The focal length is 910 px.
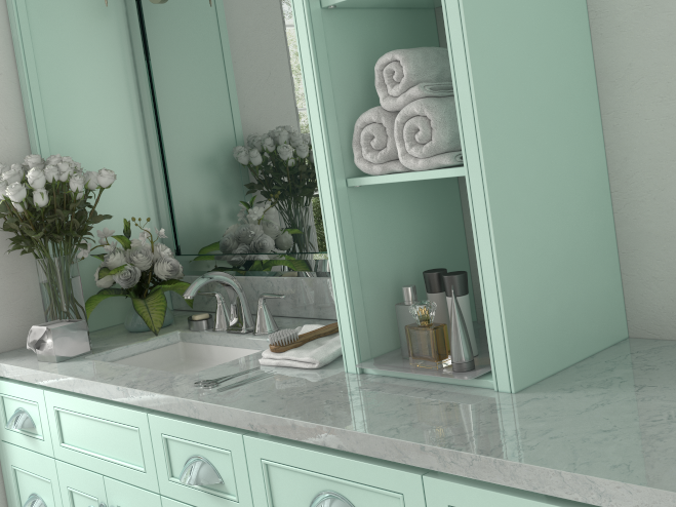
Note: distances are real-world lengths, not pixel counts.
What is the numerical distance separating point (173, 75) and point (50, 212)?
0.64m

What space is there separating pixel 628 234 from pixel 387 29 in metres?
0.76

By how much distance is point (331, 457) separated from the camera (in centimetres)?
180

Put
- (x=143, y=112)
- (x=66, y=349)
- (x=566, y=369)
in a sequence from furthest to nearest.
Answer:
1. (x=143, y=112)
2. (x=66, y=349)
3. (x=566, y=369)

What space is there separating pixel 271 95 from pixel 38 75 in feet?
2.91

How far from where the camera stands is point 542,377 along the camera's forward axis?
1.86m

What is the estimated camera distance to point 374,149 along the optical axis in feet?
6.65

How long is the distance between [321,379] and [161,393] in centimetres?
40

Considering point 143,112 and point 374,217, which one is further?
point 143,112

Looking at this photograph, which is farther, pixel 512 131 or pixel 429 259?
pixel 429 259

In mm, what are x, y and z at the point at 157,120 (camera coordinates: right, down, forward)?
(-670, -495, 3389)

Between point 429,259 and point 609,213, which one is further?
point 429,259

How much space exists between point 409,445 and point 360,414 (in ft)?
0.73

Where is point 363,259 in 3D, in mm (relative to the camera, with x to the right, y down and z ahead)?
(61, 13, 2144)

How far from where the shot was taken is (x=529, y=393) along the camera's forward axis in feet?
5.85

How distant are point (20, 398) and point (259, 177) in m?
1.02

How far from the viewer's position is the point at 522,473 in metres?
1.44

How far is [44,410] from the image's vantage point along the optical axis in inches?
110

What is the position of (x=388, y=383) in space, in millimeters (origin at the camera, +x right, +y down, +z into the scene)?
(111, 285, 2018)

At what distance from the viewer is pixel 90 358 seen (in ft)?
9.42

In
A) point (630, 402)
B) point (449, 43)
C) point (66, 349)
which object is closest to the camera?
point (630, 402)

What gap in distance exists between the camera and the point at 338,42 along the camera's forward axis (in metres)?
2.10

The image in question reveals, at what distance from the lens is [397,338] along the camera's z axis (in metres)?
2.22
